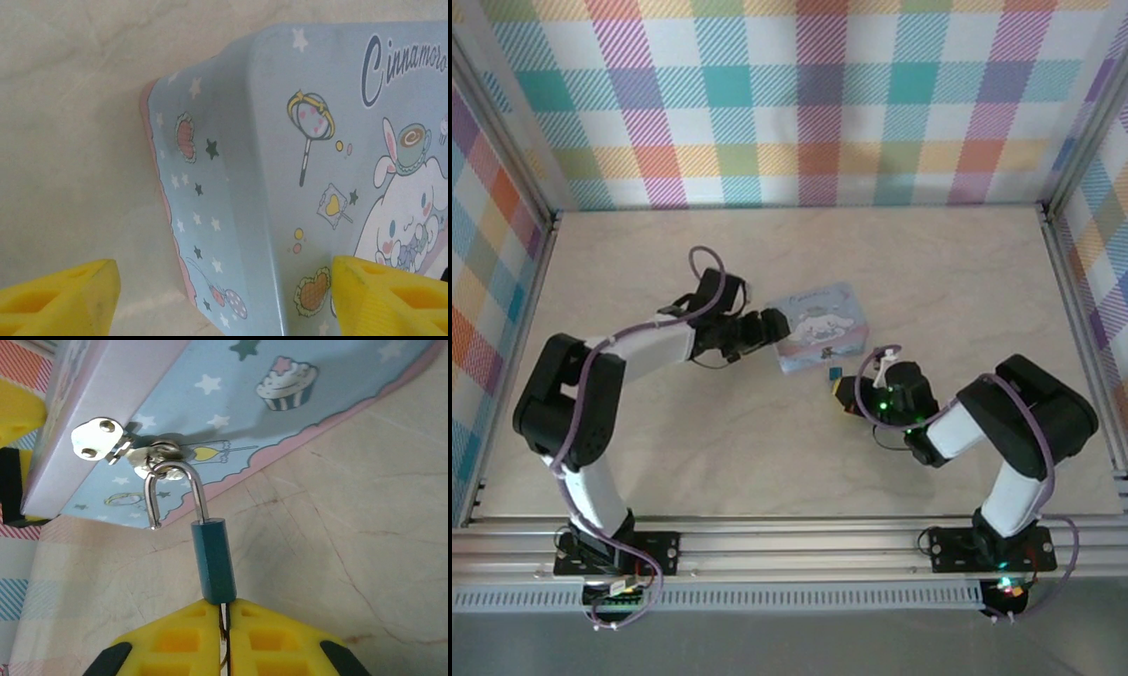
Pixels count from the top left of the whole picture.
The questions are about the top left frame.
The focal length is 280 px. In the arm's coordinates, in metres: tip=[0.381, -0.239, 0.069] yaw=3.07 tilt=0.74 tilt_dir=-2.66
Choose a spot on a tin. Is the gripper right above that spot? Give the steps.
Tin: at (280, 175)
Spot straight below the gripper: (222, 272)
Error right in the picture ≈ 0.000 m
Error up in the picture ≈ 0.035 m
Picture right, in the arm's axes = (cos(yaw), sin(yaw)) = (cos(3.07), sin(3.07)) = (-0.997, 0.072)
Picture up, in the arm's axes = (-sin(yaw), cos(yaw)) = (-0.072, -0.997)
Move = error right × picture right + error up × picture up = 0.000 × (-0.997, 0.072) + 0.035 × (-0.072, -0.997) = (-0.003, -0.035) m
New position = tip + move = (0.381, -0.239) + (-0.003, -0.035) = (0.378, -0.274) m
Distance to move = √((-0.003)² + (-0.035)²) = 0.035 m
Lined up (within 0.02 m)? 0.035 ≥ 0.02, so no
